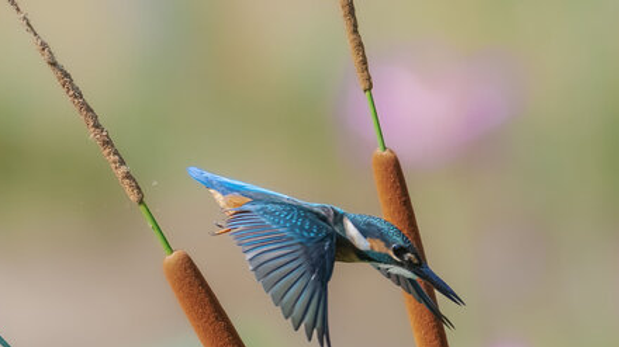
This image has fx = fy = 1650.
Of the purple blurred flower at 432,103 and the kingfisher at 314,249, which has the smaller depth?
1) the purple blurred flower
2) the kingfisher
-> 2)
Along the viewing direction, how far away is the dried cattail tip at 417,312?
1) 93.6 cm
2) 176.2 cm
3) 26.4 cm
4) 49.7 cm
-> 1)
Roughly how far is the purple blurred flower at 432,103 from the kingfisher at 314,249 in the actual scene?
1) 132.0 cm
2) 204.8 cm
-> 1)
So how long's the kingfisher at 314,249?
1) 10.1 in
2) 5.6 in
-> 2)
